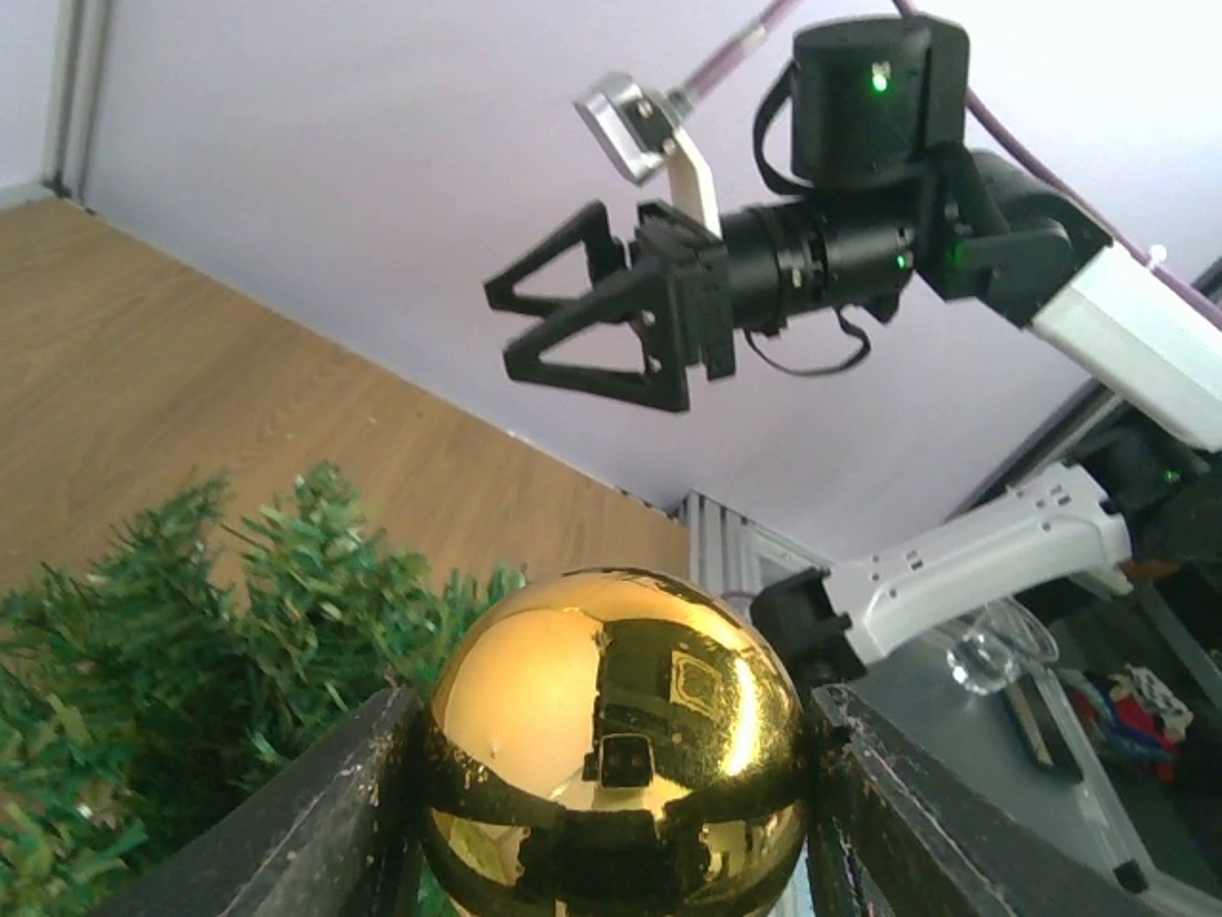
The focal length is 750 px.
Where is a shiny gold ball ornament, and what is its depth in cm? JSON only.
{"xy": [613, 763], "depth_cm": 7.6}
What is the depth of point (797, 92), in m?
0.331
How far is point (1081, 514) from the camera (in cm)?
48.4
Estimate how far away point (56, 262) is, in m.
0.625
